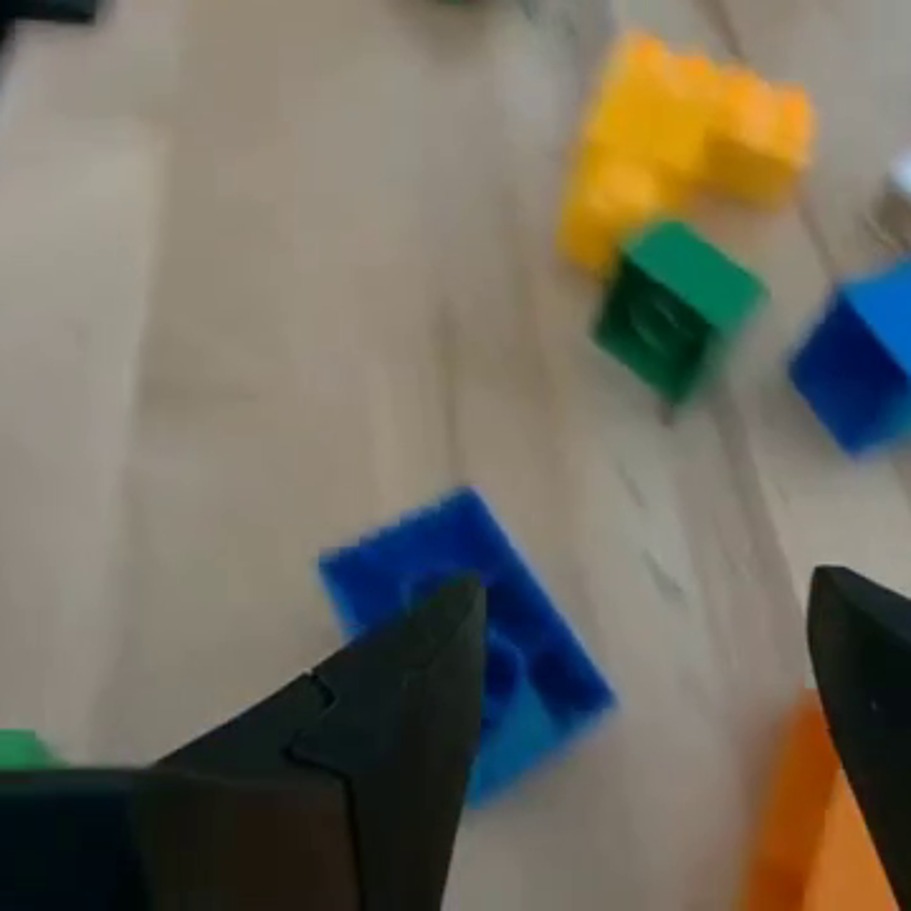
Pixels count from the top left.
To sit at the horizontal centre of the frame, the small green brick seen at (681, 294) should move left.
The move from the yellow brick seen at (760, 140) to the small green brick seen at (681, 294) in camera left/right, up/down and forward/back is 3.0 cm left, 5.5 cm down and 5.4 cm back.
